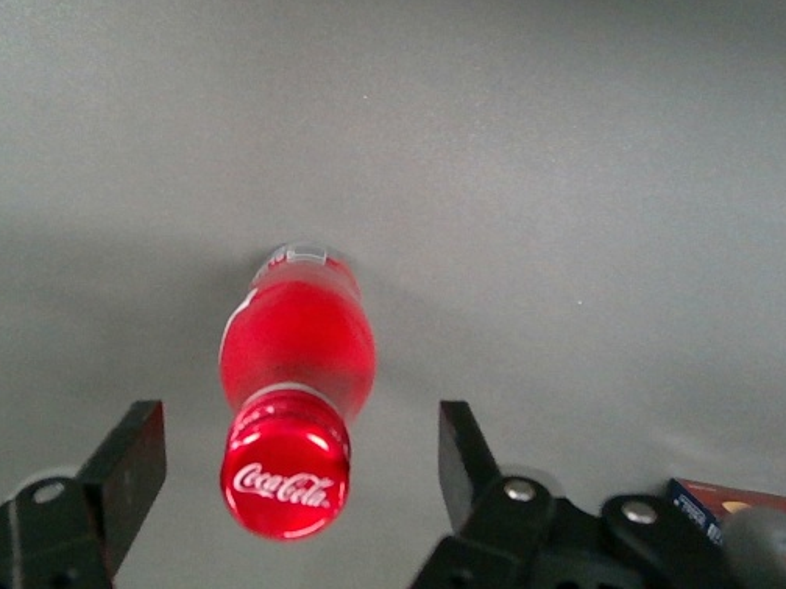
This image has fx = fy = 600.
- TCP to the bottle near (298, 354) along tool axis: 9mm.
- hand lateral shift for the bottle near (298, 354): Right 1mm.
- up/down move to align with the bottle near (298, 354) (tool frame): Up 15mm.
